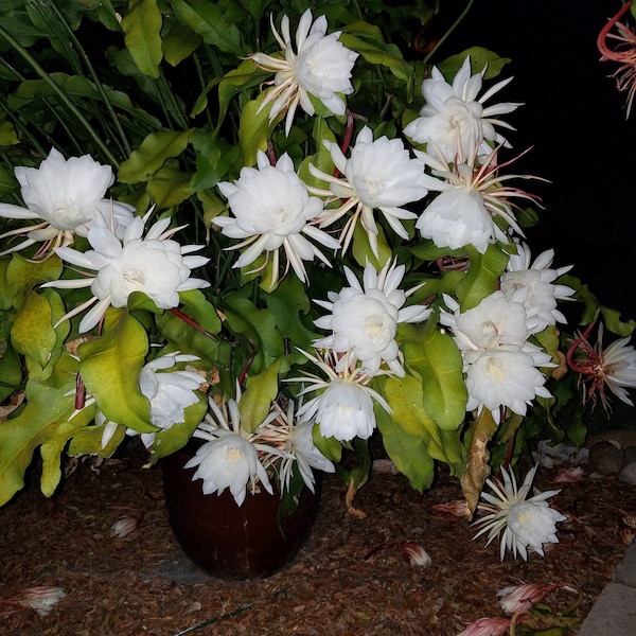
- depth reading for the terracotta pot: 7.1 feet
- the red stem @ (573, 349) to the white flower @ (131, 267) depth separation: 1.4 feet
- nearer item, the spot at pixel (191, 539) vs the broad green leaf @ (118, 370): The broad green leaf @ (118, 370)
